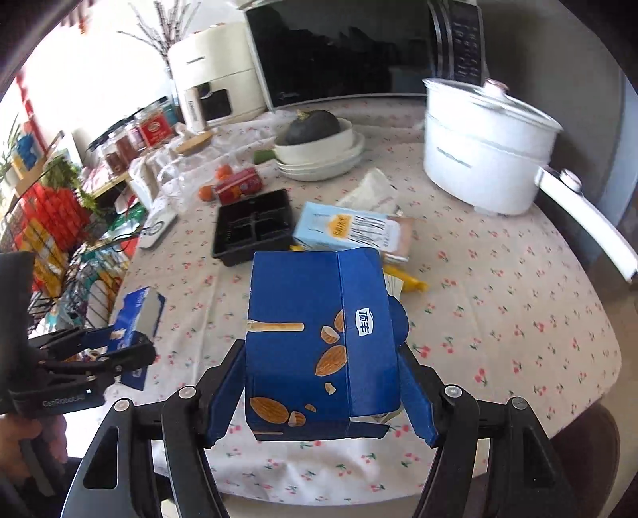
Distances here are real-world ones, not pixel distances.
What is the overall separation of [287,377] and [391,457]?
13.1 cm

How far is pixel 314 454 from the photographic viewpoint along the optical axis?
16.9cm

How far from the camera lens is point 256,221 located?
13.08 inches

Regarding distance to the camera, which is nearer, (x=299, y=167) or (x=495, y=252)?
(x=495, y=252)

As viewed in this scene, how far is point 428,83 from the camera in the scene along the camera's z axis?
0.248 m

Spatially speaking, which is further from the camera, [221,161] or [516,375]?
[221,161]

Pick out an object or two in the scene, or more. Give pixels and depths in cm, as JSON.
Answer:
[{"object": "blue almond box", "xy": [314, 339], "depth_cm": 11.1}]

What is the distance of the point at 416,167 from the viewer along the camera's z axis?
407mm

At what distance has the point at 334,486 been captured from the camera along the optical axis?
14.8cm

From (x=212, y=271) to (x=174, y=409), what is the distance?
0.940 ft

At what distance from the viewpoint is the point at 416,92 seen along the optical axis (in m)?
0.362

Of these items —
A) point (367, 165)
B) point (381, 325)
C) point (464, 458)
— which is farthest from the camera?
point (367, 165)

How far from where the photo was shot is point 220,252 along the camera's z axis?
308 mm

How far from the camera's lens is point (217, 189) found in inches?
14.86

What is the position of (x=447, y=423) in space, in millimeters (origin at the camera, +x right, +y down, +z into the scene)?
(40, 45, 61)

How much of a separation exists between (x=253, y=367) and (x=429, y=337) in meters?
0.174

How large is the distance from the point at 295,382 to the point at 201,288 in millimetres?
259

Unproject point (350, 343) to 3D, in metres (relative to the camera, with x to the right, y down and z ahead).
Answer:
(0.014, 0.029, 0.109)
